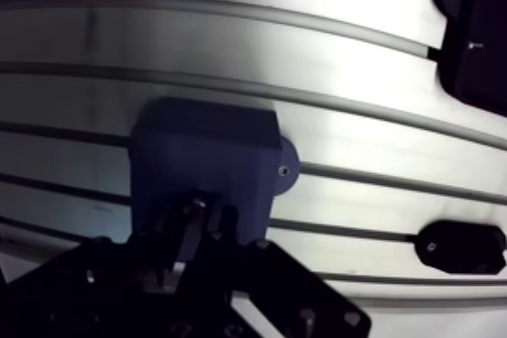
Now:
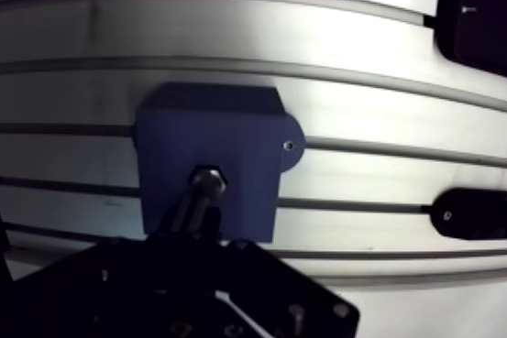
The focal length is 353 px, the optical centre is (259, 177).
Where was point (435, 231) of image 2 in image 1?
[418, 260]
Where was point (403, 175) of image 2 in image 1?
[393, 205]
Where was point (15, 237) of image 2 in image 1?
[5, 230]
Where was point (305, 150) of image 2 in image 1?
[299, 175]
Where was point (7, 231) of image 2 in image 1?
out of view
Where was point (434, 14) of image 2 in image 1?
[439, 47]
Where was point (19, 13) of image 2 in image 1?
[20, 12]
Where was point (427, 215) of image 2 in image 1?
[412, 244]
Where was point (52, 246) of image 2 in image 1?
[42, 244]
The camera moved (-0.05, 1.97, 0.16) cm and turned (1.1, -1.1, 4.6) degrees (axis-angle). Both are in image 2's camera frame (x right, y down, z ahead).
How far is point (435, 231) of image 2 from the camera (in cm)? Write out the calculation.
Match in image 1: (418, 260)
Lens distortion: too large to triangulate
Estimated depth ≈ 28.6 cm
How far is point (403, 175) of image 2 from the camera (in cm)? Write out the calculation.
Match in image 1: (393, 205)
Lens distortion: too large to triangulate
Estimated depth ≈ 26.0 cm
